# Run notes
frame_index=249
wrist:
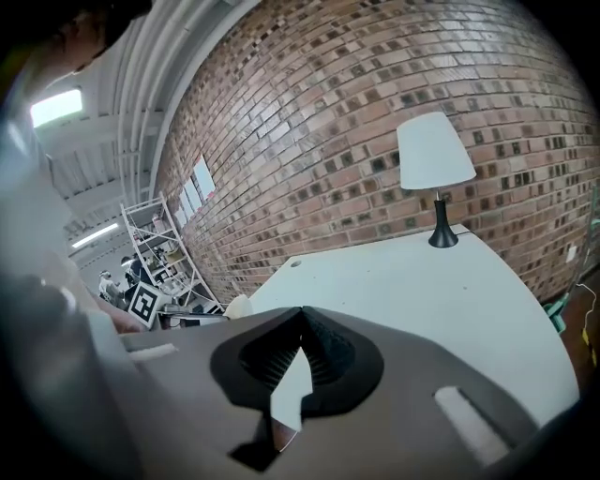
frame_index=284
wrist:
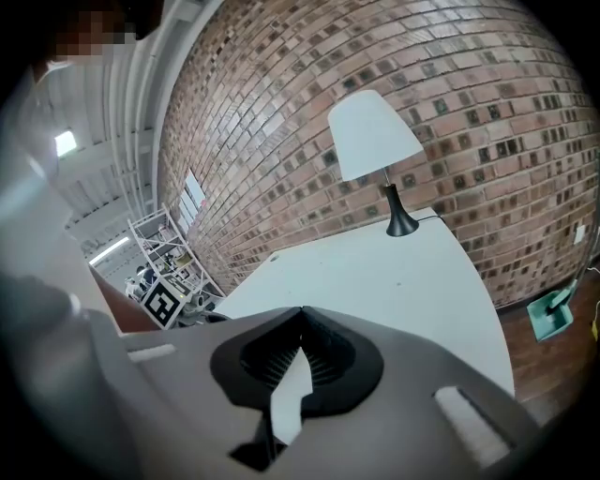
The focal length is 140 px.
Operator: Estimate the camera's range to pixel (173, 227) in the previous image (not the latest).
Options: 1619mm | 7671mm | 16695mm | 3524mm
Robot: 1619mm
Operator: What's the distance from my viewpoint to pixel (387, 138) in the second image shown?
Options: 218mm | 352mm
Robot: 218mm
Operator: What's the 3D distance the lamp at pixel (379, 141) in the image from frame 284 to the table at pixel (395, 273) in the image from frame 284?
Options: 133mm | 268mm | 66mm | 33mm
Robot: 268mm
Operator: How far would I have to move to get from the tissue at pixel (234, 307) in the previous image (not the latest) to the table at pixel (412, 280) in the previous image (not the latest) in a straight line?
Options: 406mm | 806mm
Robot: 406mm
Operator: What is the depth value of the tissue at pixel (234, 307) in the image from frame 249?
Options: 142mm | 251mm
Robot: 251mm
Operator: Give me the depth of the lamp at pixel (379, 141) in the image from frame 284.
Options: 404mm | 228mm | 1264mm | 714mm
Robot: 228mm
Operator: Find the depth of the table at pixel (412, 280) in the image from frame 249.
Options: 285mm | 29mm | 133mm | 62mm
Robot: 285mm
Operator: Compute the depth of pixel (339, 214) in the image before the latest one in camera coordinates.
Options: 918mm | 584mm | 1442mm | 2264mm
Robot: 584mm
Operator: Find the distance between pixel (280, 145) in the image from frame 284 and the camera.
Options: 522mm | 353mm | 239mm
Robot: 522mm
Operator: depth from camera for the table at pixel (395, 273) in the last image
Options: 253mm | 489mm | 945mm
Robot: 253mm
